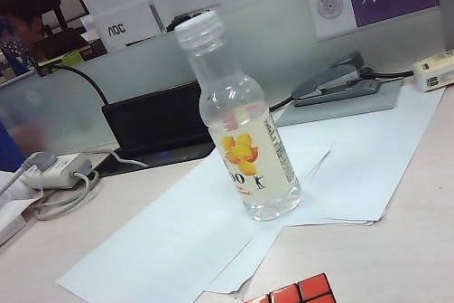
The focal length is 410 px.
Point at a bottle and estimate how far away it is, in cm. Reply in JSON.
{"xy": [235, 112], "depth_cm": 36.9}
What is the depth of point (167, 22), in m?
0.855
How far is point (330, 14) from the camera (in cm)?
59.5
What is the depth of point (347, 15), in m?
0.589
